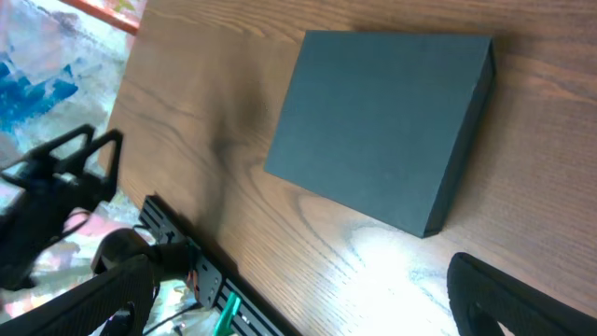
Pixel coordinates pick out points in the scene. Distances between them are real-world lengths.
Operator: Calculate the distance from the spot at pixel (144, 34) to the spot at pixel (229, 254).
Robot: 652 mm
Operator: Calculate the distance from the spot at pixel (89, 189) to the spot at pixel (359, 298).
Robot: 343 mm
Operator: Calculate the distance from the spot at pixel (171, 191) to the spot at pixel (574, 155).
Robot: 636 mm
Operator: The spot at pixel (89, 189) vs the spot at pixel (574, 155): is the first one farther from the camera?
Robot: yep
